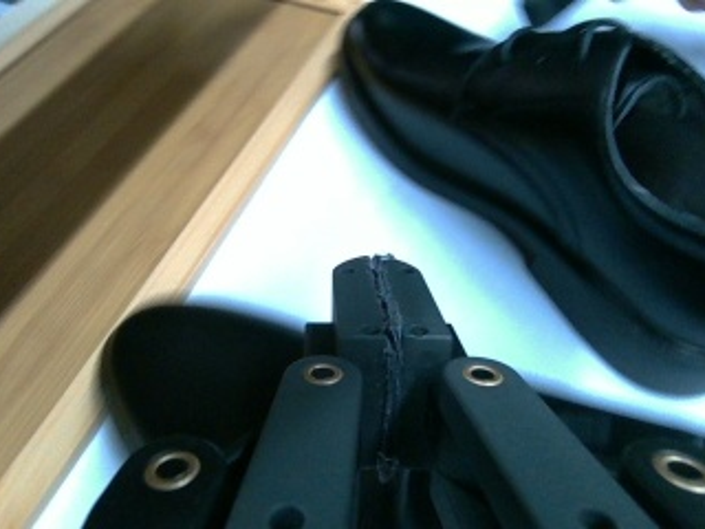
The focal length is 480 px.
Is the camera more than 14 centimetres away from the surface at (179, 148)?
Yes
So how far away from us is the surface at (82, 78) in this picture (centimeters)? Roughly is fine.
32
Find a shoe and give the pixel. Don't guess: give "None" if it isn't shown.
(613, 166)
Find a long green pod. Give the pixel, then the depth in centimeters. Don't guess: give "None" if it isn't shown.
None
